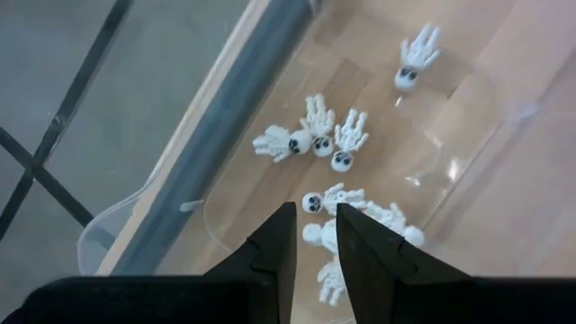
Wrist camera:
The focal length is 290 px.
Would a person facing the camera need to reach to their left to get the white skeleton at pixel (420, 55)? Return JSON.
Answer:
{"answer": "yes"}
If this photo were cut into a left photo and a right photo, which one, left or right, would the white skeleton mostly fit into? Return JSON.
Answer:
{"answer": "right"}
